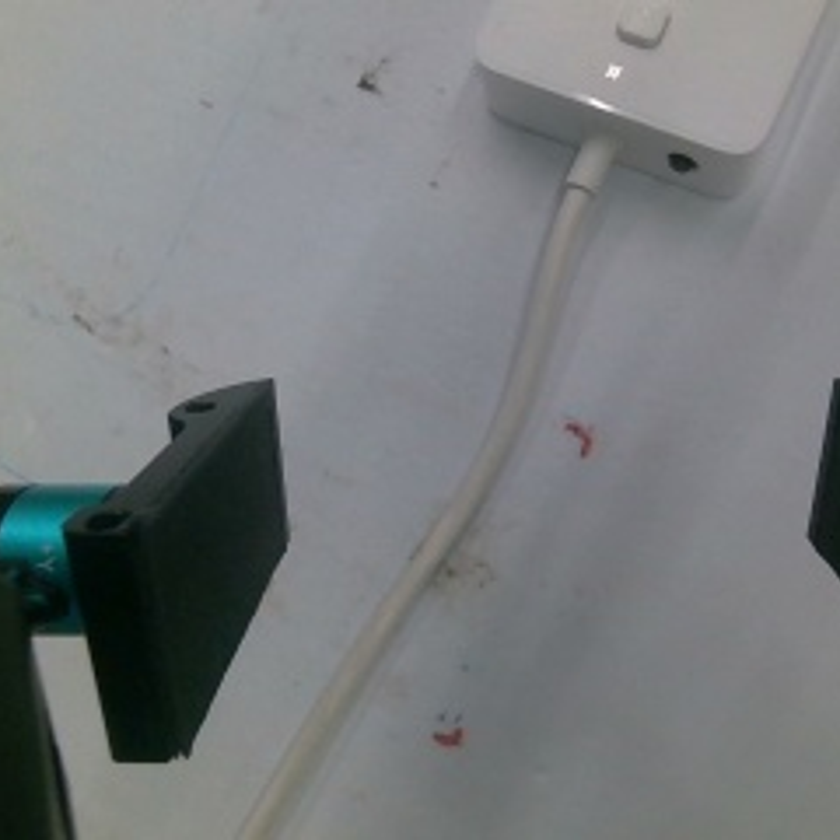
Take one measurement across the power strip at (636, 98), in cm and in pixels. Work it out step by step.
Actual size ~ 8.3 cm
Edge pixels: (491, 98), (785, 98)
Apparent size = 785 - 491 = 294 px
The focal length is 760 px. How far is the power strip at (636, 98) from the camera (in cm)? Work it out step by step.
Depth = focal length * actual size / apparent size = 760 * 8.3 / 294 = 21.5 cm
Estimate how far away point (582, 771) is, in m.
0.218
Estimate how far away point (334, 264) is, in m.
0.246
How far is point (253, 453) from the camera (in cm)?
10.0
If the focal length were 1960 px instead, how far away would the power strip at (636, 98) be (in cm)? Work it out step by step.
Depth = focal length * actual size / apparent size = 1960 * 8.3 / 294 = 55.3 cm
